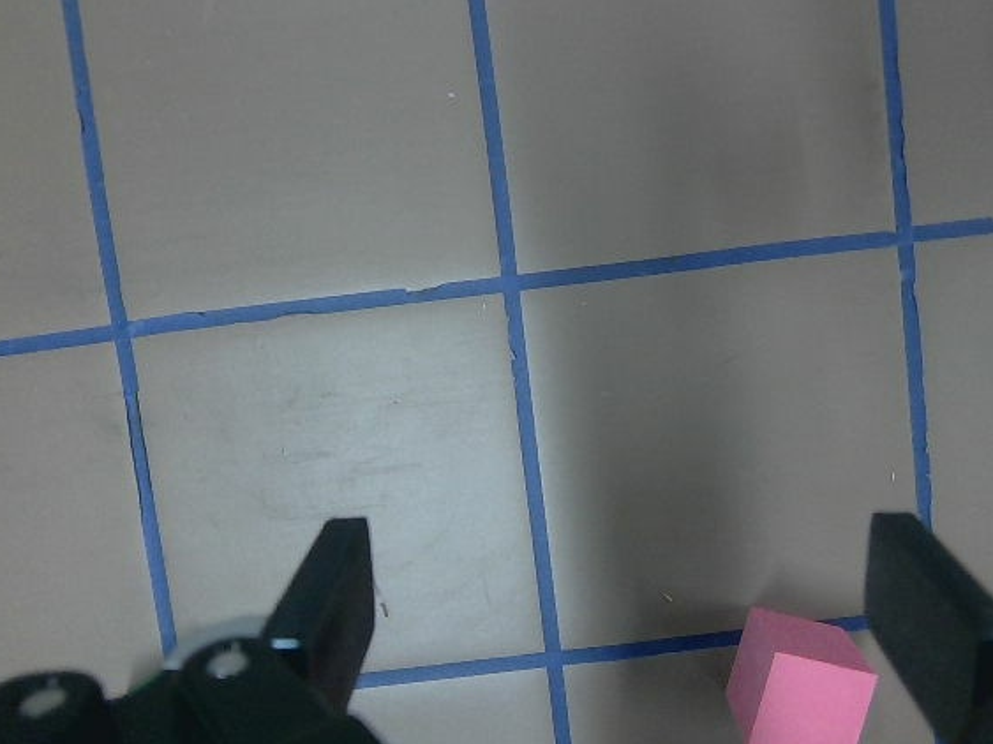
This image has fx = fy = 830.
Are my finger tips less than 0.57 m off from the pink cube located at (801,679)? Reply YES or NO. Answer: YES.
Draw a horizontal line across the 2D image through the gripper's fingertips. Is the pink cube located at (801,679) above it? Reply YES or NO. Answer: NO.
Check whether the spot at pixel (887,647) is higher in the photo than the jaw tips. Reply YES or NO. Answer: NO.
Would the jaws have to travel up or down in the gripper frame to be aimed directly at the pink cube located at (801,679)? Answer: Down.
